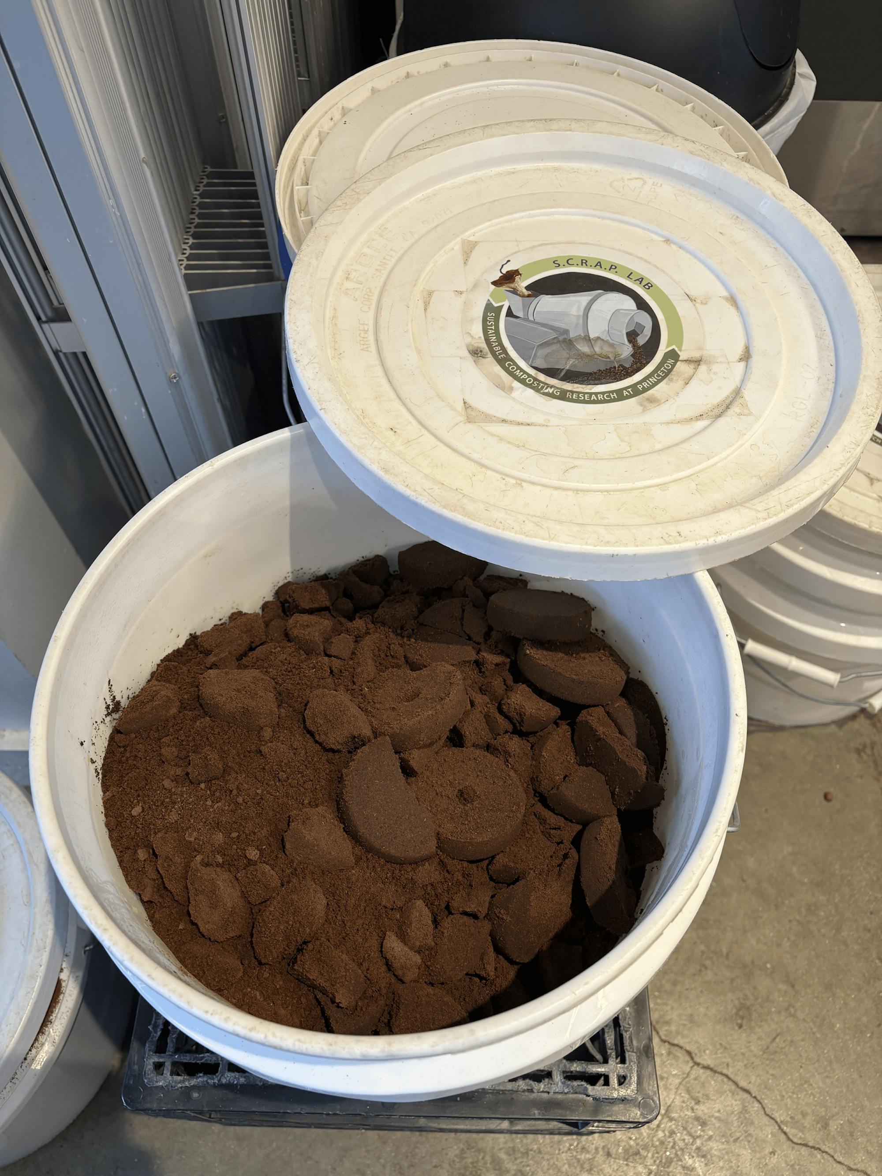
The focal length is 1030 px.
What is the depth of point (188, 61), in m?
0.583
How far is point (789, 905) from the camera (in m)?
0.758
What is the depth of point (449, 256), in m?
0.536
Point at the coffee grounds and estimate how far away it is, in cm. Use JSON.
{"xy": [385, 802], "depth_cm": 49.8}
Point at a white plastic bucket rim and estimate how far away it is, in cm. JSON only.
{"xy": [342, 1043], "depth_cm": 39.3}
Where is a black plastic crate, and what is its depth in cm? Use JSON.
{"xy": [503, 1106], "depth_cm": 51.2}
